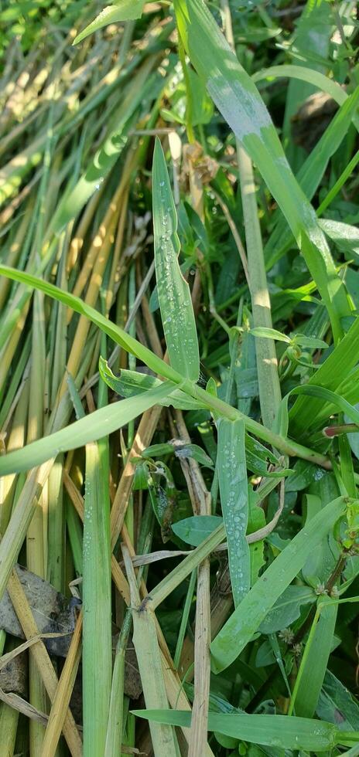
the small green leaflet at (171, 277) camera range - 14.4 inches
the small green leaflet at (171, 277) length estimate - 4.0 inches
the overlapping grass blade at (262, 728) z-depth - 13.3 inches
